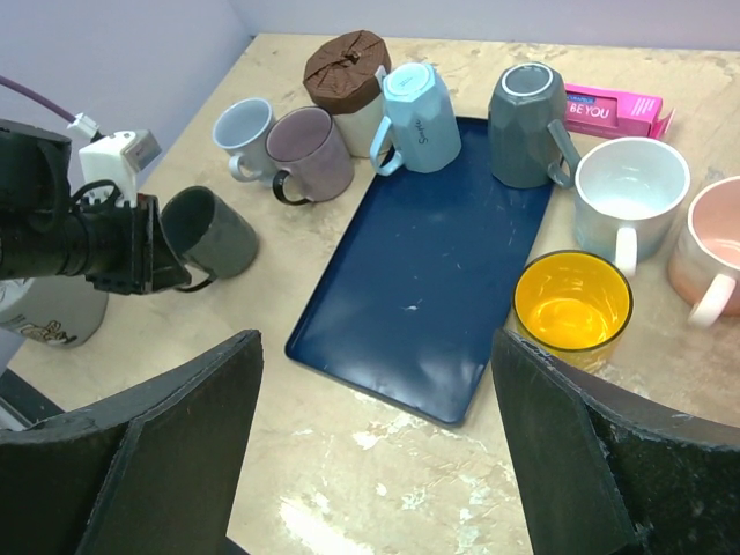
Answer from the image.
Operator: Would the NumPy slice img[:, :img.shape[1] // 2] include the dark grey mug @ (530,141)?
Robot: no
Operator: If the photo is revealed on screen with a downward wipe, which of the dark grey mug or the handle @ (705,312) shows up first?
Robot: the dark grey mug
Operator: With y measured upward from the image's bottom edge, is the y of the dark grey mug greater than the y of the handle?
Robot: yes
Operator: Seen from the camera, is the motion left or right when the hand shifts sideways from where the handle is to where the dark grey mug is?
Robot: left
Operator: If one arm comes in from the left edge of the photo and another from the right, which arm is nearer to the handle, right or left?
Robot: right
